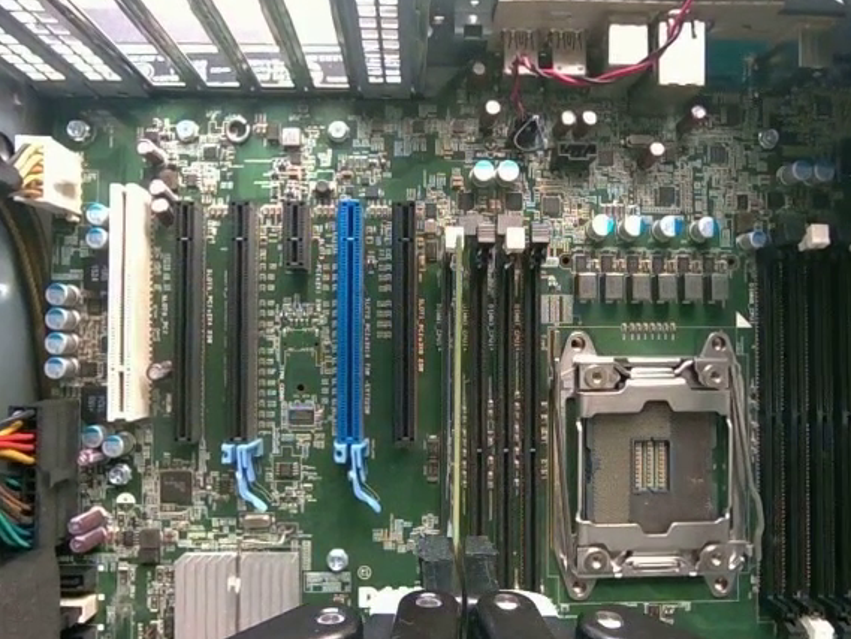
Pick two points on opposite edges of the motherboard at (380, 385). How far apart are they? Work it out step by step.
Physical span ≈ 30.0 cm
Endpoints: (57, 388), (817, 381)
Span in the image = √((817 − 57)² + (388 − 381)²) = 760 px
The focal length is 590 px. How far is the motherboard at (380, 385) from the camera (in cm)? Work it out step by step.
Distance from the camera = focal length × physical span ÷ span in the image = 590 × 30.0 ÷ 760 = 23.3 cm
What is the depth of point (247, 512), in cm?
22.9
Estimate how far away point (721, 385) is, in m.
0.230
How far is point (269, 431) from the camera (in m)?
0.229
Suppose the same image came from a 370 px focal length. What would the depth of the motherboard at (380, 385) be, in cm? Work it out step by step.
Distance from the camera = focal length × physical span ÷ span in the image = 370 × 30.0 ÷ 760 = 14.6 cm
